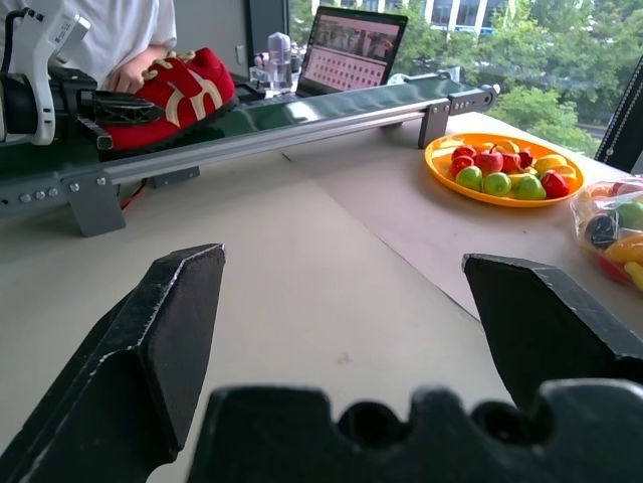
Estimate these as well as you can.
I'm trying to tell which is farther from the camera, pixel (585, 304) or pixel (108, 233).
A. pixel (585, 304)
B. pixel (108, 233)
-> B.
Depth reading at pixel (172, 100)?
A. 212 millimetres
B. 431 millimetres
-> B.
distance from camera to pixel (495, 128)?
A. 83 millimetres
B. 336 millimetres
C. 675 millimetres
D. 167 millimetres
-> C.
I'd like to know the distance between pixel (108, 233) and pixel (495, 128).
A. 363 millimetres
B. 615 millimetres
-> B.
